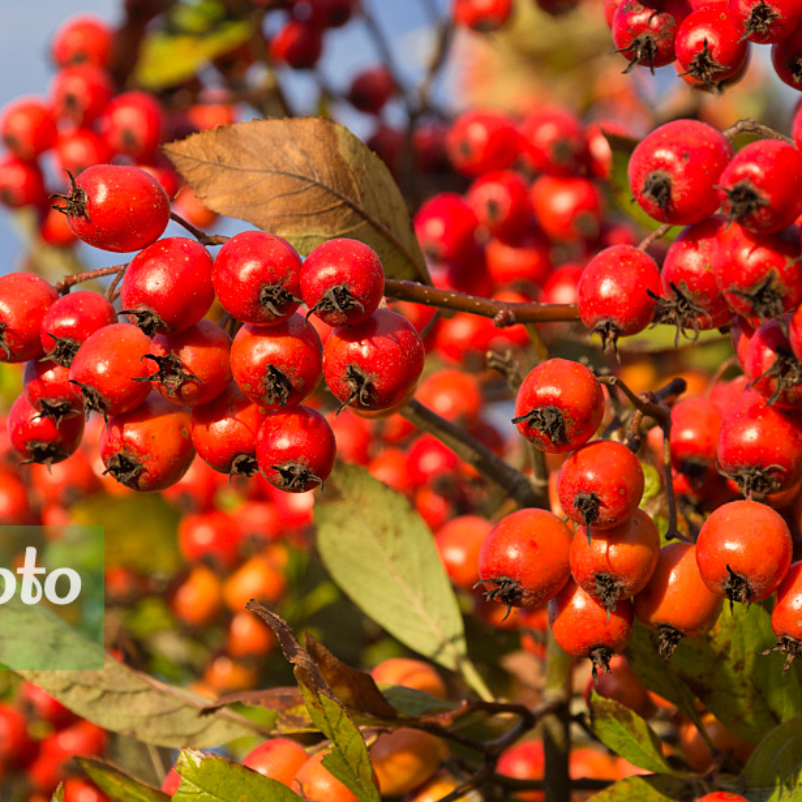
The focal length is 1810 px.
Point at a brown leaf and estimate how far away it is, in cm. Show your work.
Location: (301, 185)
Endpoints: (164, 145), (416, 236)
Size in the image = √((416 − 164)² + (236 − 145)²) = 268 px
True size ≈ 4.1 cm
Distance = focal length × true size ÷ size in the image = 1810 × 4.1 ÷ 268 = 27.7 cm
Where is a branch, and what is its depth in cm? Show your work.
Location: (480, 304)
Endpoints: (385, 290), (578, 320)
Size in the image = √((578 − 385)² + (320 − 290)²) = 195 px
True size ≈ 2.8 cm
Distance = focal length × true size ÷ size in the image = 1810 × 2.8 ÷ 195 = 26.0 cm
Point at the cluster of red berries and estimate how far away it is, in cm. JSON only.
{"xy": [192, 354], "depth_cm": 24.9}
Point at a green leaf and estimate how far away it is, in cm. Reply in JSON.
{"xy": [110, 685], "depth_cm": 31.3}
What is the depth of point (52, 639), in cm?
30.9
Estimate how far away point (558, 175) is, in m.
0.439
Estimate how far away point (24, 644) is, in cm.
30.5
